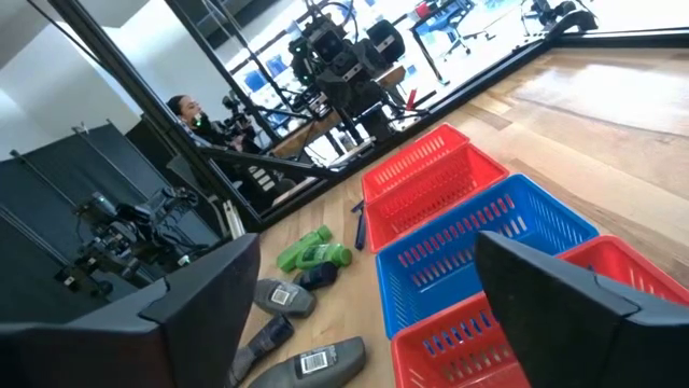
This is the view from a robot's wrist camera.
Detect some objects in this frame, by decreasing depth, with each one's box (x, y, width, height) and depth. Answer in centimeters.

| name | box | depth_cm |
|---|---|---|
| blue office chair | [417, 0, 58, 55] | 402.7 |
| green bottle | [277, 225, 55, 48] | 55.1 |
| green bottle | [296, 244, 56, 25] | 47.1 |
| dark gray bottle | [254, 278, 63, 40] | 45.1 |
| red plastic basket | [362, 124, 146, 128] | 43.2 |
| blue plastic basket | [377, 175, 222, 163] | 34.2 |
| dark gray bottle | [249, 336, 117, 52] | 30.5 |
| red plastic basket | [392, 236, 297, 152] | 23.2 |

